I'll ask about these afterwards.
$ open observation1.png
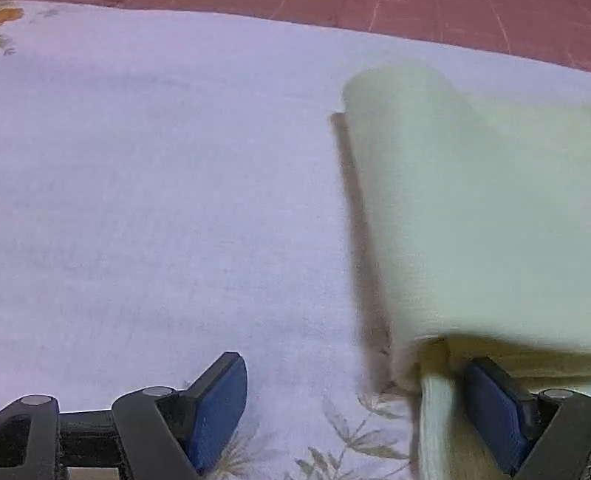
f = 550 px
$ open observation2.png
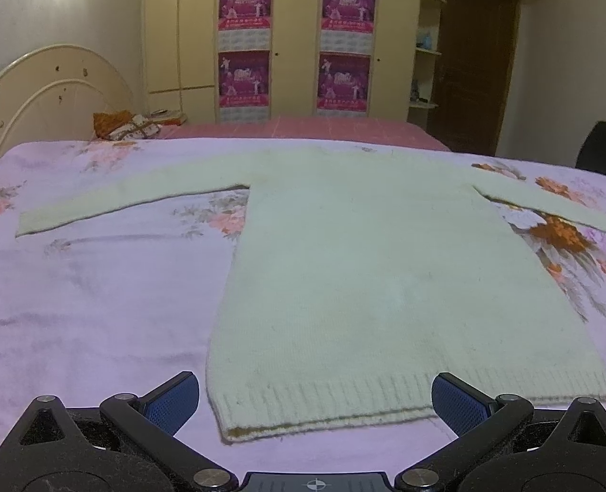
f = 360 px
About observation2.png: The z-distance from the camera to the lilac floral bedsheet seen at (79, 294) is 12.5 inches.
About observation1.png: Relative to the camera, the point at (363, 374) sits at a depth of 5.5 inches.
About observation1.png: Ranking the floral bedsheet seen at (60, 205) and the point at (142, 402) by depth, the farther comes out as the floral bedsheet seen at (60, 205).
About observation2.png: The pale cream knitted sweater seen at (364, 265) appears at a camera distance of 14.4 inches.
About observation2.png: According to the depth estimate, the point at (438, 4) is 96.1 inches from the camera.
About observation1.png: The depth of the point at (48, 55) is 10.1 inches.
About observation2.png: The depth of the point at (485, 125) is 125.9 inches.
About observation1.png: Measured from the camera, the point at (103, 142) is 7.9 inches away.
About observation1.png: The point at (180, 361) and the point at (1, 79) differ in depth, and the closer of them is the point at (180, 361).
